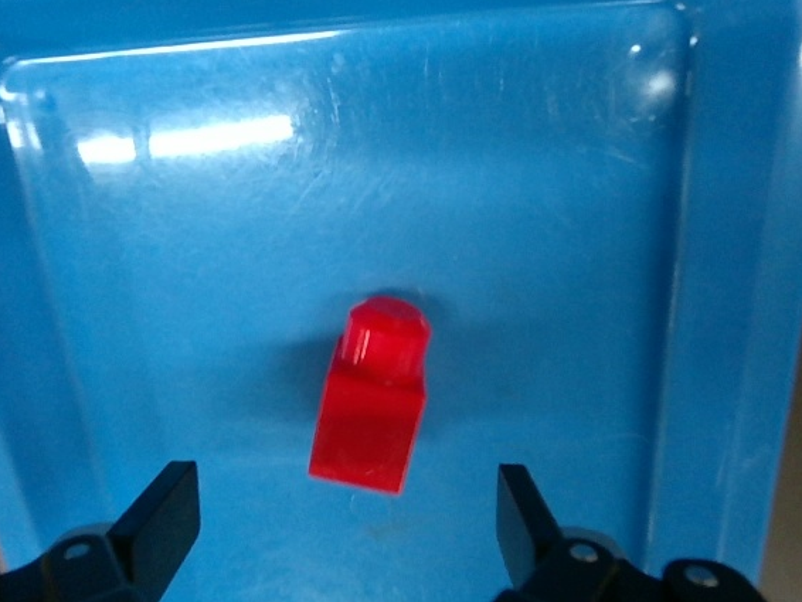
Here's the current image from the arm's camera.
the blue tray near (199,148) gripper-relative location ... left 5 centimetres, up 11 centimetres, forward 2 centimetres
Cam view up-or-down from the gripper's centerline for the red block ... up
